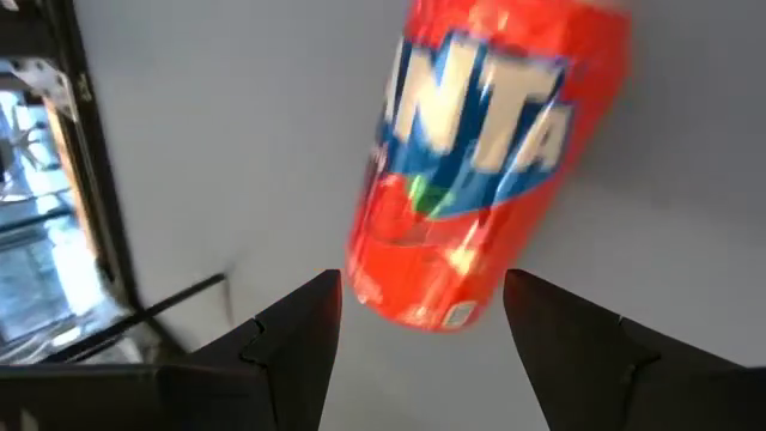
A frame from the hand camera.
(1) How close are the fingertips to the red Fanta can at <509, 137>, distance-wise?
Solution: 4.9 centimetres
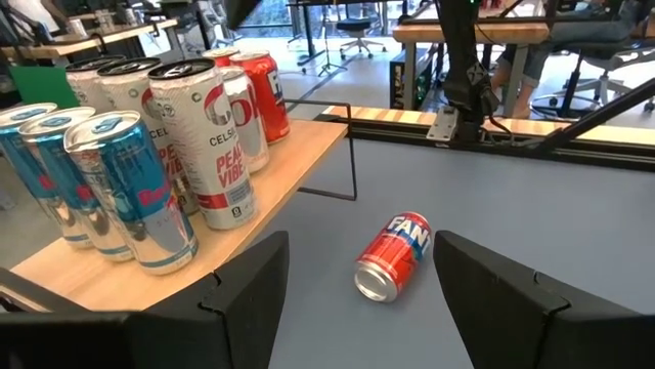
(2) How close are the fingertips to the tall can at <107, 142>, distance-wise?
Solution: 19.4 centimetres
